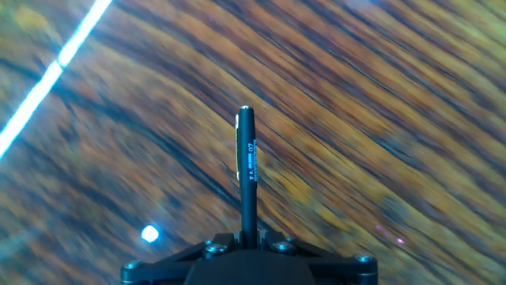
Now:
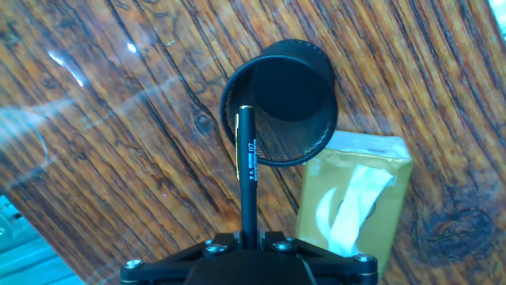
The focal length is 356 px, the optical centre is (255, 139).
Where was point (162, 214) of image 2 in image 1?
out of view
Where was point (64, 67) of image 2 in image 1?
out of view
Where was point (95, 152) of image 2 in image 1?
out of view
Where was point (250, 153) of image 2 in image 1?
moved
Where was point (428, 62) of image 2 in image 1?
out of view
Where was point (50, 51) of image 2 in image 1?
out of view
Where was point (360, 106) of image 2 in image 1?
out of view
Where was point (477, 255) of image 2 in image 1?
out of view
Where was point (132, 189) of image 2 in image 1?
out of view
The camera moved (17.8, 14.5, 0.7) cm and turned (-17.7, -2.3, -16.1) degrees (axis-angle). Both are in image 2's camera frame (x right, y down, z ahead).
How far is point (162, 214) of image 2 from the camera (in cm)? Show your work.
In image 1: out of view, so can't triangulate
Estimated depth ≈ 46.0 cm
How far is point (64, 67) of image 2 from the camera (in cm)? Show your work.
In image 1: out of view, so can't triangulate
Estimated depth ≈ 40.2 cm
